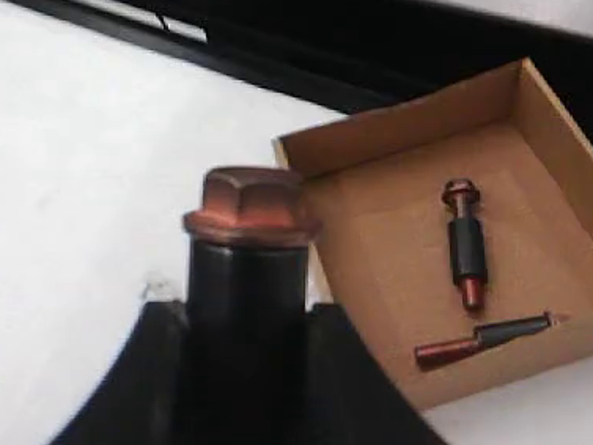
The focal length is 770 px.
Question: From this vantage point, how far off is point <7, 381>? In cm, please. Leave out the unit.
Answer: 43.0

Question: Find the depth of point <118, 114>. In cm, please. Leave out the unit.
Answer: 53.0

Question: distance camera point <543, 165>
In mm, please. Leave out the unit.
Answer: 455

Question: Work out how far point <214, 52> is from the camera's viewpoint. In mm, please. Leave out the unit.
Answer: 558

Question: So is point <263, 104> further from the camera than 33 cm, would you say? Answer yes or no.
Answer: Yes.

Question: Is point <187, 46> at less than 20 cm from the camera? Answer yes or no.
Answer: No.

